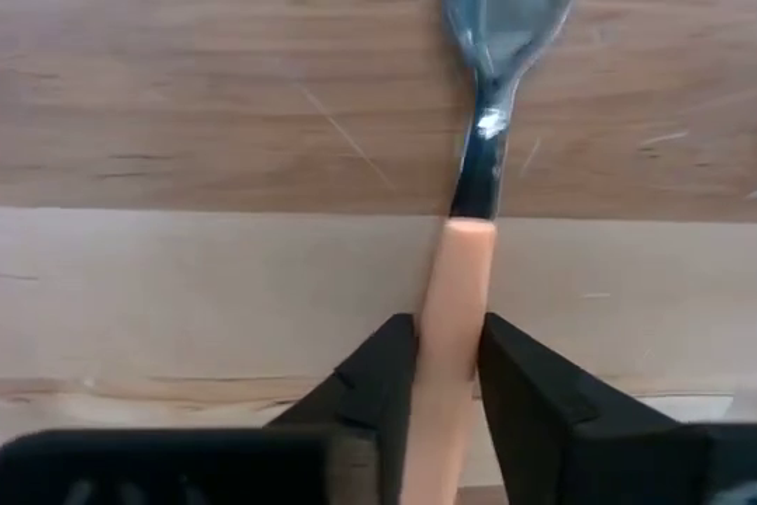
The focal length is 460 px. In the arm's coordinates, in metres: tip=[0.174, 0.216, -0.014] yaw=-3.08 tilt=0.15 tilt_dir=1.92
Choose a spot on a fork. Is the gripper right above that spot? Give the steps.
Fork: at (456, 303)
Going straight down, the gripper lands at: (448, 332)
Offset right in the image: about 0.001 m
Offset up in the image: about 0.012 m
Image right, in the arm's axes = (cos(yaw), sin(yaw)) = (cos(-3.08), sin(-3.08)) = (-0.998, -0.062)
Image up, in the arm's axes = (-sin(yaw), cos(yaw)) = (0.062, -0.998)
Move = offset right * image right + offset up * image up = 0.001 * (-0.998, -0.062) + 0.012 * (0.062, -0.998) = (0.000, -0.012) m
New position = tip + move = (0.174, 0.216) + (0.000, -0.012) = (0.174, 0.204) m
Distance to move = sqrt(0.000^2 + (-0.012)^2) = 0.012 m
Lined up (within 0.02 m)? 0.012 < 0.02, so yes
